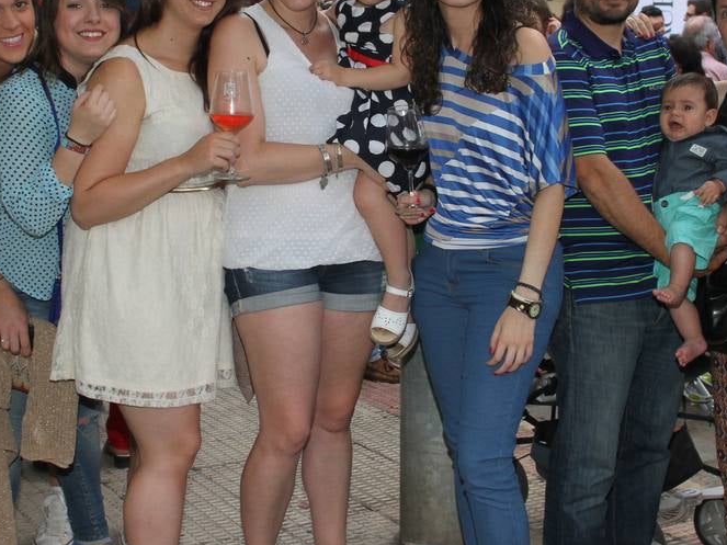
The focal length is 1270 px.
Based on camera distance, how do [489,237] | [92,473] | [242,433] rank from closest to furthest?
1. [489,237]
2. [92,473]
3. [242,433]

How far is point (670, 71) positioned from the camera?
3.99m

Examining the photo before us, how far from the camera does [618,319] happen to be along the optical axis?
3.91m

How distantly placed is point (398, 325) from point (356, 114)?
65 centimetres

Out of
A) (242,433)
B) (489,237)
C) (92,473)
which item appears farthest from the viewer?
(242,433)

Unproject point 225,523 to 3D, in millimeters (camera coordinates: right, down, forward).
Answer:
(-548, 991, 5106)

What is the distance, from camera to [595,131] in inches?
148

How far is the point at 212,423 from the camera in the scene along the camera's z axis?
21.1ft

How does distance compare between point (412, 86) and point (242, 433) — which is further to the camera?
point (242, 433)

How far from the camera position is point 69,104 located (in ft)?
13.6

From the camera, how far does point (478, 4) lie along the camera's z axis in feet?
12.2

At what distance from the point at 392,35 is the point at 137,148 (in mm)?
857

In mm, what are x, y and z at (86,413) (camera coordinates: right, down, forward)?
(-992, 504, 4572)

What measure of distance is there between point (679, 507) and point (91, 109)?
2853 millimetres

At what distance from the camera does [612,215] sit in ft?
12.4

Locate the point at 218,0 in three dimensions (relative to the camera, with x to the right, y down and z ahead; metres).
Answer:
(-0.44, -0.82, 3.79)

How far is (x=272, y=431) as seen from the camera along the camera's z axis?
13.0ft

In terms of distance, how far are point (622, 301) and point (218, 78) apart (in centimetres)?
142

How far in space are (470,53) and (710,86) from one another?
0.74 metres

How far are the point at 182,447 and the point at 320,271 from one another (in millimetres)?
676

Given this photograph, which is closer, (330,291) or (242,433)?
(330,291)

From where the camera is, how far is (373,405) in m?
6.72
